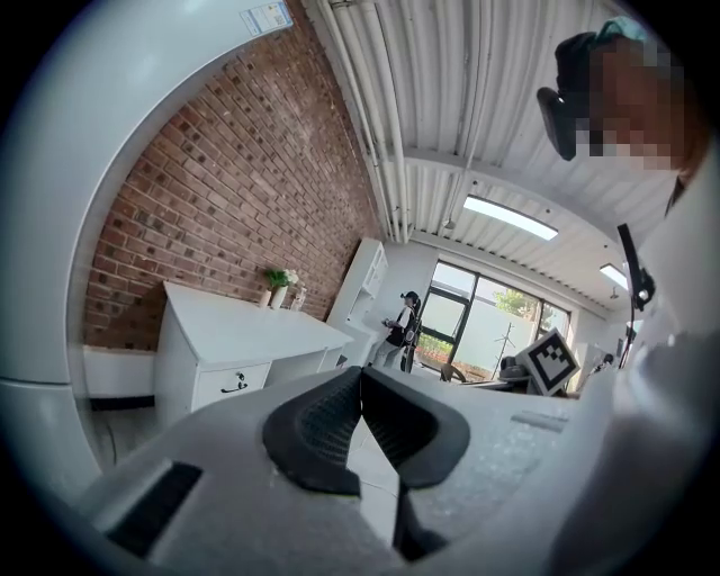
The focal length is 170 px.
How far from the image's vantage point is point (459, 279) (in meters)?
3.40

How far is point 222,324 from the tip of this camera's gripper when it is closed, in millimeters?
735

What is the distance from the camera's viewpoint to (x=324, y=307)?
2.15 metres

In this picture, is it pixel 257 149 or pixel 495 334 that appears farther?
pixel 495 334

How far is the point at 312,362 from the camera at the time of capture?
1.13 metres

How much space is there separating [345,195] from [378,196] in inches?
33.75

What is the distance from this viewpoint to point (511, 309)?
305.1 cm

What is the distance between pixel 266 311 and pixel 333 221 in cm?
108.4

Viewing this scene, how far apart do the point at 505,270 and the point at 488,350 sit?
173.7cm

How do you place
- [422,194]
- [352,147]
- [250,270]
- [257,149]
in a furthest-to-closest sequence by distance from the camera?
[422,194]
[352,147]
[250,270]
[257,149]

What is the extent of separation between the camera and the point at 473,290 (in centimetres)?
327.6

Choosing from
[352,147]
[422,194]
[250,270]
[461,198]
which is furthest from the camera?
[422,194]

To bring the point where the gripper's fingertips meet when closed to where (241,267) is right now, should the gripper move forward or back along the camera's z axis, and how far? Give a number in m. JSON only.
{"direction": "forward", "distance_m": 0.822}

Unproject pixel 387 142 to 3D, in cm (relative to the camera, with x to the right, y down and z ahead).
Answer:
(28.4, -153.1, 151.2)

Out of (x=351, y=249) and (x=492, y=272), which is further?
(x=492, y=272)

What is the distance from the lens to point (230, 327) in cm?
57.7

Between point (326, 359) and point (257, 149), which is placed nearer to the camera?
point (257, 149)

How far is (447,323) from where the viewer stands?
3344mm

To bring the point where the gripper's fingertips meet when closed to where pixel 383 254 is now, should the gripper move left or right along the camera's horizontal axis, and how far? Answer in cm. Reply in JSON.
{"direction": "right", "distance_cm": 32.6}

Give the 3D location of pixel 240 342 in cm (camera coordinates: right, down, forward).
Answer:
(-44.2, 21.7, 52.4)

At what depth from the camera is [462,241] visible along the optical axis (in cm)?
308.5

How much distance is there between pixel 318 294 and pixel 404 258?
2.21m

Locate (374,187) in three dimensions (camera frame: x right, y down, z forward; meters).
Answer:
(0.178, -1.345, 2.178)

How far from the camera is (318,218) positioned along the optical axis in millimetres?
1456

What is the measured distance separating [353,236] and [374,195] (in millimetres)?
741

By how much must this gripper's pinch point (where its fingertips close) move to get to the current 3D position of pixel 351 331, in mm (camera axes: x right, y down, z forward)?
(-129, 544, 1950)

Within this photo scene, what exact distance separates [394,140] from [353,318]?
8.107 ft
